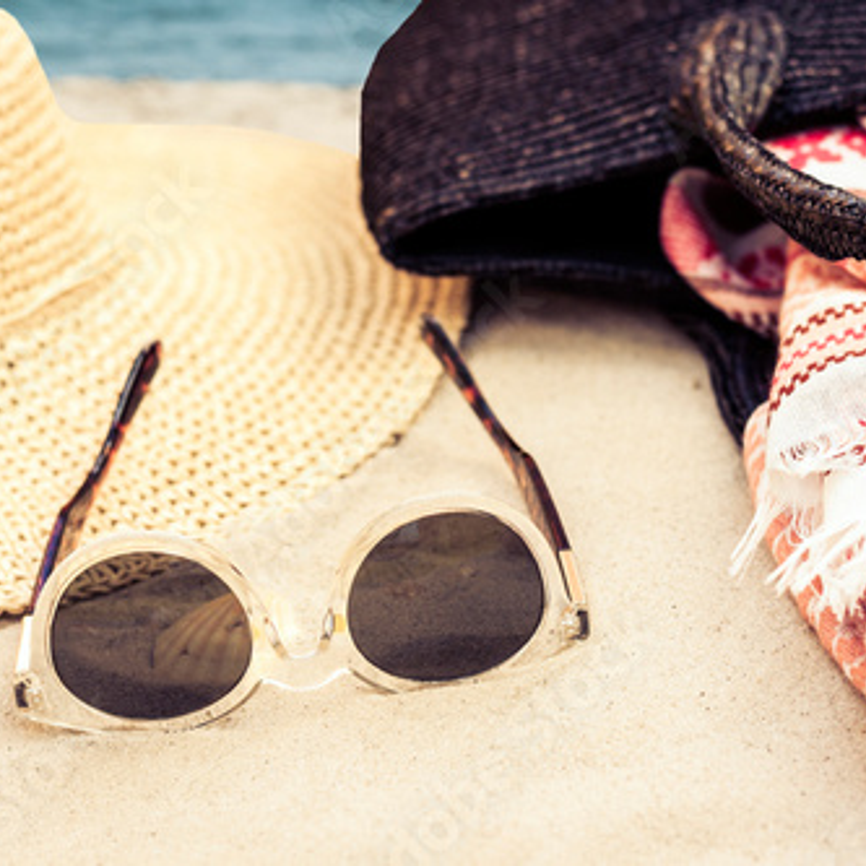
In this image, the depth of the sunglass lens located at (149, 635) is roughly 36 centimetres.
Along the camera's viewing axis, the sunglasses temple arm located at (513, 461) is 43 centimetres out.
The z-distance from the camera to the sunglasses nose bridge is 37 centimetres.
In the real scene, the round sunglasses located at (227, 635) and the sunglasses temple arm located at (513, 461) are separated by 11 centimetres, point to point.
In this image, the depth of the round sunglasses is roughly 36 centimetres.
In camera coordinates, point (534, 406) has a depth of 47 centimetres.
